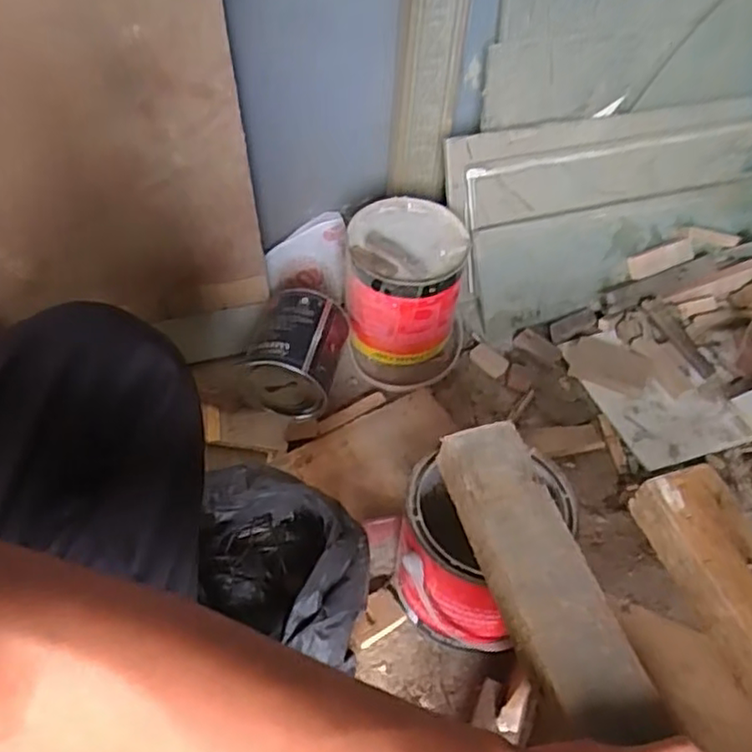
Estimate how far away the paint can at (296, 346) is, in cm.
81.0
